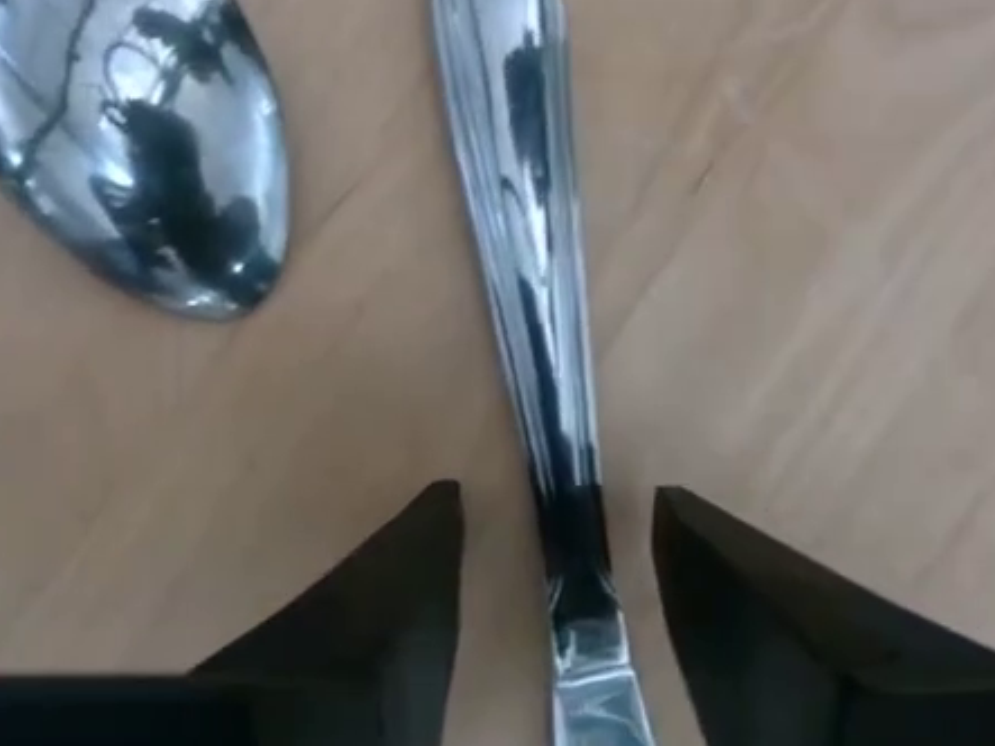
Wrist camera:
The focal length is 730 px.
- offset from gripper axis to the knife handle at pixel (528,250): Left 4mm, up 41mm
